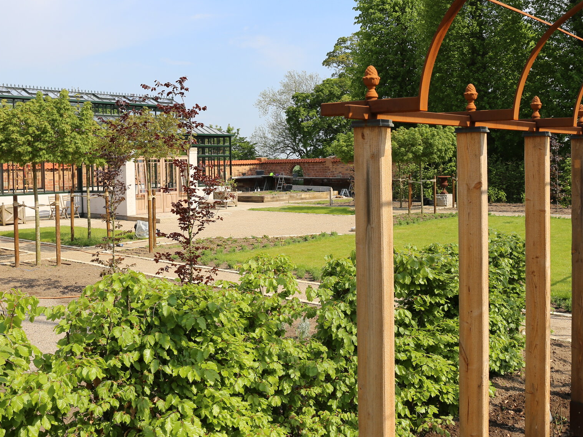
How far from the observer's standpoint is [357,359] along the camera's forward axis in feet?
10.8

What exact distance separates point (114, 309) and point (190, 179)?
23.6 ft

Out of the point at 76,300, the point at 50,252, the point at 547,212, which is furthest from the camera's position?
the point at 50,252

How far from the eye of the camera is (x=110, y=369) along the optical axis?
312cm

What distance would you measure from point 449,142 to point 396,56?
9698 millimetres

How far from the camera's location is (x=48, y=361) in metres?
3.05

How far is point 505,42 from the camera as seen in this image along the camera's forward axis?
83.7ft

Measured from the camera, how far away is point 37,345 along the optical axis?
7452 millimetres

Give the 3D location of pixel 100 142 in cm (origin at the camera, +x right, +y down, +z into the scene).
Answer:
(-457, -184, 1451)

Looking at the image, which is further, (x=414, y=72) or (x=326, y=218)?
(x=414, y=72)

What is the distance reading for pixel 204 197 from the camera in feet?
21.7

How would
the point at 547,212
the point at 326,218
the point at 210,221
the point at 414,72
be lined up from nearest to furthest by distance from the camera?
the point at 547,212 → the point at 210,221 → the point at 326,218 → the point at 414,72

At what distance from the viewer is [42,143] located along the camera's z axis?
12.8m

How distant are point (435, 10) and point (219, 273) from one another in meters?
21.5

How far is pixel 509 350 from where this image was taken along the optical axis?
5.45 meters

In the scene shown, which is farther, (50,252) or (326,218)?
(326,218)

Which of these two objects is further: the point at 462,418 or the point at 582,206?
the point at 582,206

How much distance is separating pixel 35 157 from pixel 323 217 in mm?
11407

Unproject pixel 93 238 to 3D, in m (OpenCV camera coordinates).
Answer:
(-5.33, 0.51, 16.51)

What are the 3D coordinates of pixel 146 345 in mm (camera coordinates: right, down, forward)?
(-725, 638, 3096)

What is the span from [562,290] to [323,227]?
1053 cm

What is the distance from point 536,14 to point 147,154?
65.3 ft

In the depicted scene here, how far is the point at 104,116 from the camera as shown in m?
27.7
